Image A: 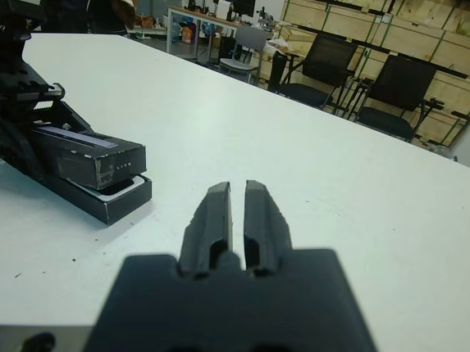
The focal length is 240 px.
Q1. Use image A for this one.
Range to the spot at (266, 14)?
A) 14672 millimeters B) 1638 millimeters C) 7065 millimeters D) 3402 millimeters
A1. D

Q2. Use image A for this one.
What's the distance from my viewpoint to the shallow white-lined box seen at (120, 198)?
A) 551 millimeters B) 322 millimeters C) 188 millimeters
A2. C

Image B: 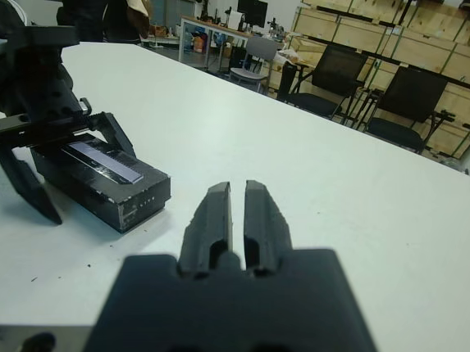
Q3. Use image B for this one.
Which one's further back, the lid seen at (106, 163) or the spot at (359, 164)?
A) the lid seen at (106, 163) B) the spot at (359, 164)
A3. B

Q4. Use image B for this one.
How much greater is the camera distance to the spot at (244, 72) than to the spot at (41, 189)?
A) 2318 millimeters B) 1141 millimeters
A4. A

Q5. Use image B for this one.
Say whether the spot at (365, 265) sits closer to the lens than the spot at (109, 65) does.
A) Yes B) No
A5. A

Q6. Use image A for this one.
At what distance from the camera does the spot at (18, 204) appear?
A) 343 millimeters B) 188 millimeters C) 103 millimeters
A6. B

